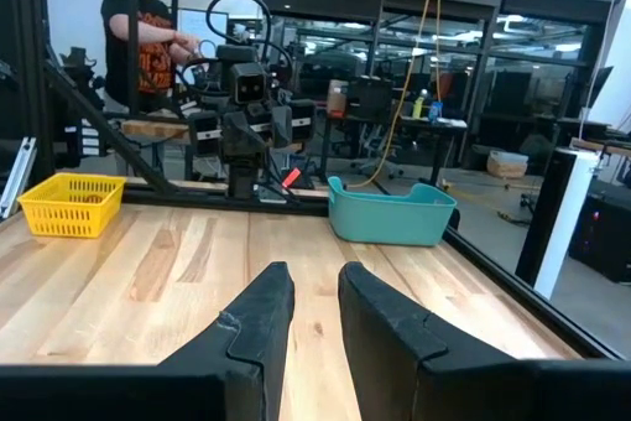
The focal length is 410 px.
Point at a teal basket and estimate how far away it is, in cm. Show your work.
Position in the image: (374, 218)
Edges: (329, 208), (449, 218)
Apparent size = sqrt((449 - 329)**2 + (218 - 208)**2) = 120 px
Real size ~ 19.2 cm
Depth = focal length * real size / apparent size = 410 * 19.2 / 120 = 65.6 cm
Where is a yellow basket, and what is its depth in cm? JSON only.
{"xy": [71, 203], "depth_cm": 54.8}
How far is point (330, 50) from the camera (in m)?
4.228
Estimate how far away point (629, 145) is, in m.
3.219
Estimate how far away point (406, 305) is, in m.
0.079
